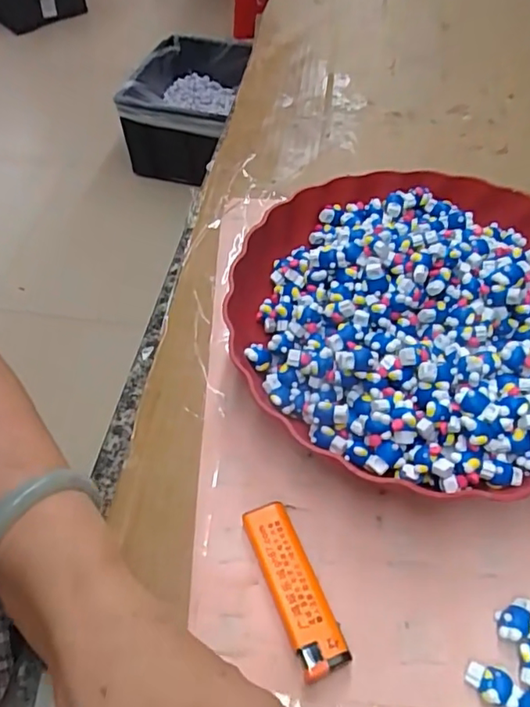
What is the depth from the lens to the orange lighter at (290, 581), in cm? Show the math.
Opposite edges: (261, 506), (330, 673)
Actual size across the view: about 8.8 cm
Apparent size = sqrt((330 - 261)^2 + (673 - 506)^2) = 181 px
Focal length: about 570 px
Distance = focal length * actual size / apparent size = 570 * 8.8 / 181 = 27.7 cm
